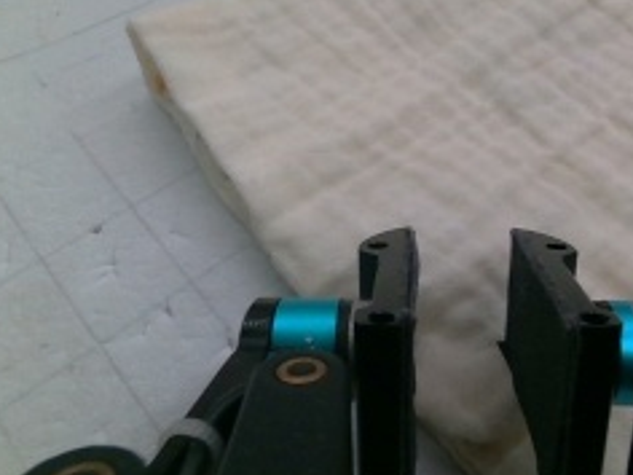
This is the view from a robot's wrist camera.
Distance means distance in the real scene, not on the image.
Operator: How much is the distance from the spot at [569, 76] to the spot at [138, 205]? Use a full sentence.
Robot: A straight line from the spot at [569, 76] to the spot at [138, 205] would be 11.2 cm long.
Operator: which of the spot at [138, 205] and the spot at [392, 296] does the camera see from farther away
Use a full sentence.
Robot: In this photo, of the spot at [138, 205] and the spot at [392, 296], the more distant one is the spot at [138, 205].
Operator: closer one? the spot at [569, 76] / the spot at [430, 291]
Use a full sentence.
Robot: Between the spot at [569, 76] and the spot at [430, 291], the one closer to the camera is the spot at [430, 291].
Operator: Depth estimate for the spot at [272, 390], please. Use a full sentence.
Robot: Measured from the camera, the spot at [272, 390] is 6.6 cm away.
Operator: If I'm looking through this camera, how far away is the spot at [148, 143]? Use a full sentence.
Robot: The camera is separated from the spot at [148, 143] by 14.2 cm.
Operator: Give the depth of the spot at [183, 240] relative to the camera. Use a full sentence.
Robot: The range from the camera to the spot at [183, 240] is 12.8 cm.
Operator: Between the spot at [392, 296] and the spot at [272, 390], what's the distance? Use a full sentence.
Robot: From the spot at [392, 296] to the spot at [272, 390] it is 2.0 cm.
